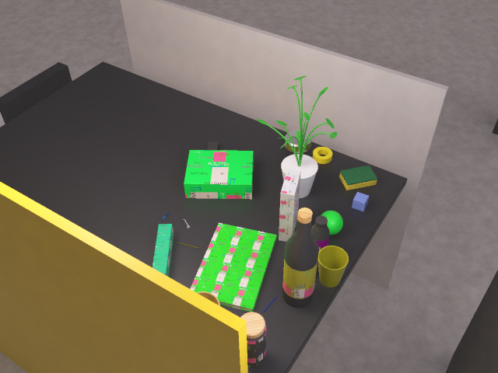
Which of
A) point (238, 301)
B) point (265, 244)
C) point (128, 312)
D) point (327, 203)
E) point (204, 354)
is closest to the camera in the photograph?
point (204, 354)

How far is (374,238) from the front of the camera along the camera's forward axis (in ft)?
6.887

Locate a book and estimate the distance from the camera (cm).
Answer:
(235, 266), 136.4 cm

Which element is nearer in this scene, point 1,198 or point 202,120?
point 1,198

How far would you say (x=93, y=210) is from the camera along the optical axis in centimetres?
152.9

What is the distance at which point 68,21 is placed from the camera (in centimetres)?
399.3

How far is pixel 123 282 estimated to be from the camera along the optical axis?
882 mm

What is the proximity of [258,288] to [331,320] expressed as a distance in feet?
3.068

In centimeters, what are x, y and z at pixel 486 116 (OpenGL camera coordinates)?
(138.7, 41.1, -309.6)

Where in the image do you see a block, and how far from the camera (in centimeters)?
[360,201], 149.3 centimeters

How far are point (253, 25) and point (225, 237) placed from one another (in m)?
2.815

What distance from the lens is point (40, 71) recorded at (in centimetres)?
350.5

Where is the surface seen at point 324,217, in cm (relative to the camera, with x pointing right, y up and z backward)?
(18.9, -7.8, -131.9)

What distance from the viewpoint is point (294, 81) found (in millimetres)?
1839

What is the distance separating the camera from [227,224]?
1464mm

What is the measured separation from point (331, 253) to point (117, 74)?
117.3cm

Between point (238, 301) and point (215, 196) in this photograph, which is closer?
point (238, 301)

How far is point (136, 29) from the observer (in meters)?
2.131

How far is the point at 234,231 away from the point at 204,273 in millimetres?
160
